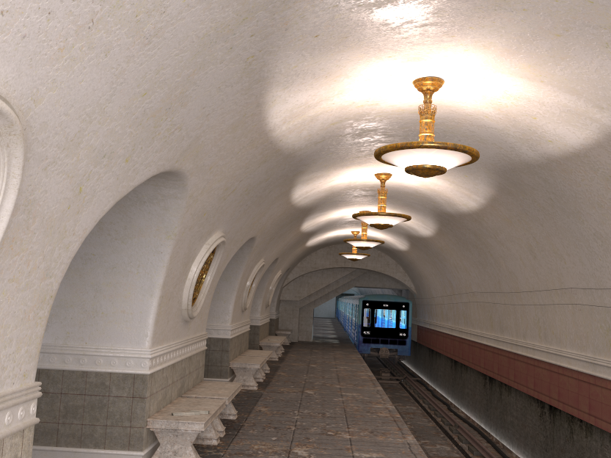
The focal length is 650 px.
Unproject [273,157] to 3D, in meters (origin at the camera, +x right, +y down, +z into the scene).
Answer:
(-0.37, -0.84, 7.65)

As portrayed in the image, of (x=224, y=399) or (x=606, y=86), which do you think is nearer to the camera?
(x=606, y=86)

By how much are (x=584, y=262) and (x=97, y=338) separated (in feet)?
20.5

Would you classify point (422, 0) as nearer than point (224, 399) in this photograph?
Yes

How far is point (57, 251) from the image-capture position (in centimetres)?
403

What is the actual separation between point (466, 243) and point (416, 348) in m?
13.6

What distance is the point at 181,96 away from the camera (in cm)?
436

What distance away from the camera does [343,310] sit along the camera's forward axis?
45.5 m

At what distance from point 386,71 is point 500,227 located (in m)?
5.87

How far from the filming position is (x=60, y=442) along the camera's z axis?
265 inches

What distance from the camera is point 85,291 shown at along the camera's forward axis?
6.86 meters

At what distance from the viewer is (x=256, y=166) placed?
295 inches

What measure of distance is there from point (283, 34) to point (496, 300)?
34.6ft

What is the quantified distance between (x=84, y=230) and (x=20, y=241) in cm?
81

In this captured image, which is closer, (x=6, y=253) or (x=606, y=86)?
(x=6, y=253)

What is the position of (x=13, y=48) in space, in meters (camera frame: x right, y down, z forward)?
(-1.18, -0.73, 2.64)

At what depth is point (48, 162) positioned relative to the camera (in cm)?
344

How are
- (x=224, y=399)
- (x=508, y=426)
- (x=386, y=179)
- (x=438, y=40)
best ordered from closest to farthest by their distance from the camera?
(x=438, y=40) → (x=224, y=399) → (x=386, y=179) → (x=508, y=426)

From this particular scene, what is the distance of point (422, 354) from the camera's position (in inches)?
985

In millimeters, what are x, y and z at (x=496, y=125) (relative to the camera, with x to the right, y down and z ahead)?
(2156, -1165, 7328)

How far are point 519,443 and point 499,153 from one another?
6.86 m

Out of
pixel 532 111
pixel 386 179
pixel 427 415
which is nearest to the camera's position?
pixel 532 111

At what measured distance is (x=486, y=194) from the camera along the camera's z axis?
10.2 metres
